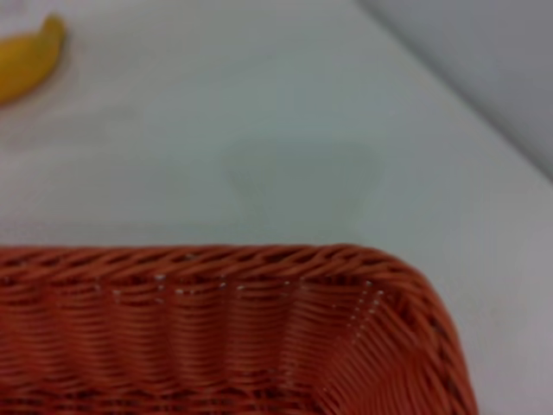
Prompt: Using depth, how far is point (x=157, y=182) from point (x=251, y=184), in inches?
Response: 2.3 inches

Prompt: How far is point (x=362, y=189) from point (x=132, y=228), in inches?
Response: 5.8 inches

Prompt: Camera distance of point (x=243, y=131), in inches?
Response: 14.1 inches

